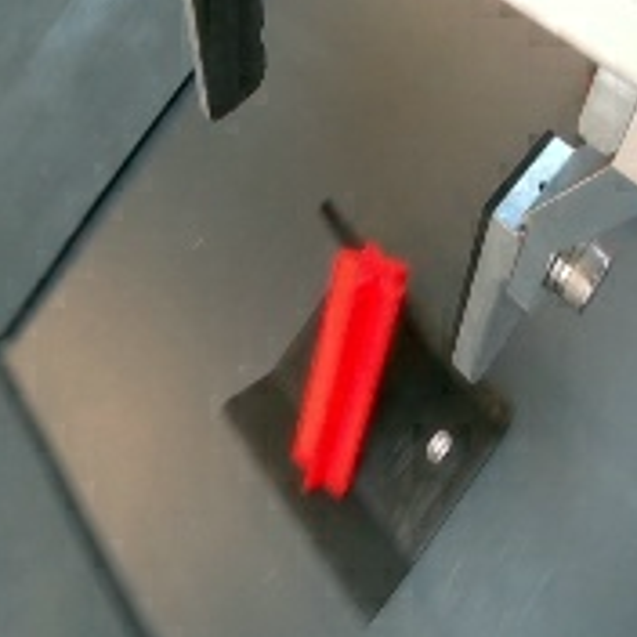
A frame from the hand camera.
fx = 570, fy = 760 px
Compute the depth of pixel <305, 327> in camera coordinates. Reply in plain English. Seen from the camera, pixel <305, 327> lies at a depth of 35.0 cm.
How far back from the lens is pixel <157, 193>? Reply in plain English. The range from the camera to pixel <157, 193> is 40.5 cm.
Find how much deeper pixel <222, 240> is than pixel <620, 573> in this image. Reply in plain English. Along the optical axis, pixel <222, 240> is offset behind pixel <620, 573> by 9.6 cm.
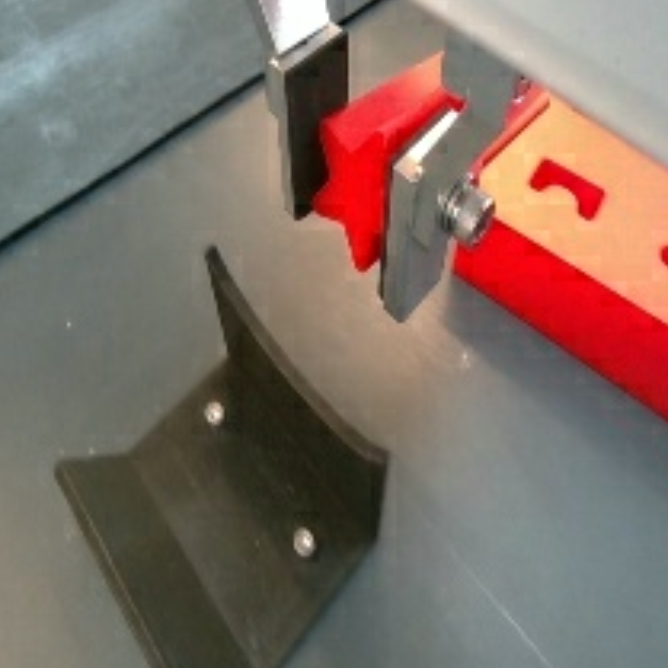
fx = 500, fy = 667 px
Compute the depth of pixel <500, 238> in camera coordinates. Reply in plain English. Seen from the camera, pixel <500, 238> lies at a depth of 29.8 cm.
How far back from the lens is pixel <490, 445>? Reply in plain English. The range from the camera to pixel <490, 445> is 28.1 cm.
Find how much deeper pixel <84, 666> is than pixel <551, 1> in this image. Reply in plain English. Along the optical axis, pixel <84, 666> is offset behind pixel <551, 1> by 16.8 cm.
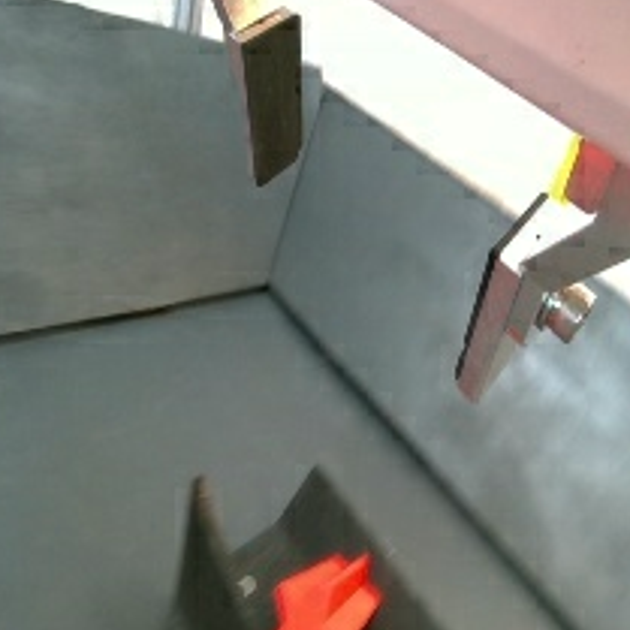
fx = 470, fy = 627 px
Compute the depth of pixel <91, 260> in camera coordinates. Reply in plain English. Seen from the camera, pixel <91, 260> lies at a depth of 40.7 cm.
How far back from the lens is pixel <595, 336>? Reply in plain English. The range from the camera to pixel <595, 336> is 39.7 cm.
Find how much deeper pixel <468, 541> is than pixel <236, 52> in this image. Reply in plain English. Along the optical axis, pixel <468, 541> is offset behind pixel <236, 52> by 23.8 cm.
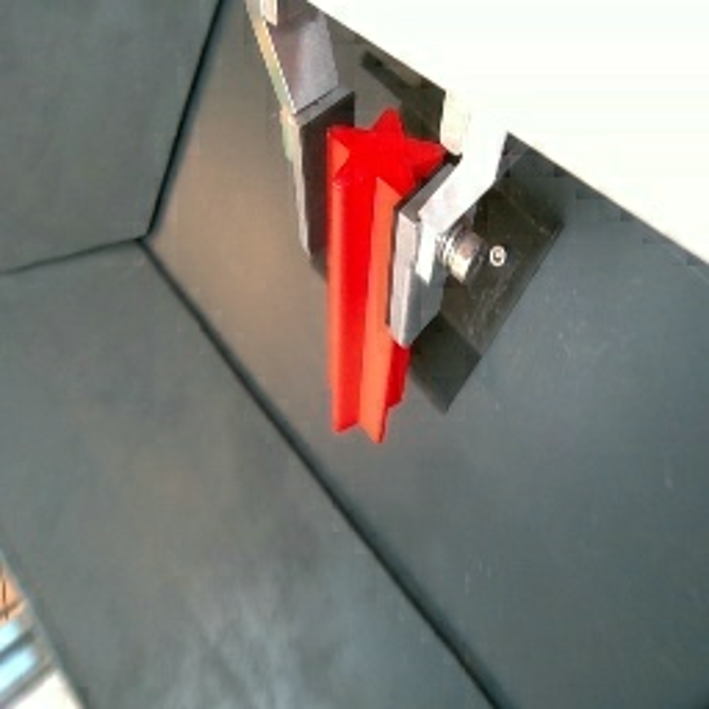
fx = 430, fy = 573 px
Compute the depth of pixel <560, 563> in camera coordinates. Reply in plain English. Seen from the camera, pixel <560, 563> lies at a depth of 28.8 cm.
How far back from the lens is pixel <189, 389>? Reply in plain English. The range from the camera to pixel <189, 389> is 37.8 cm.
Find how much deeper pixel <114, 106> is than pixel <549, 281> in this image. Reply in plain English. Along the optical axis, pixel <114, 106> is offset behind pixel <549, 281> by 9.3 cm.
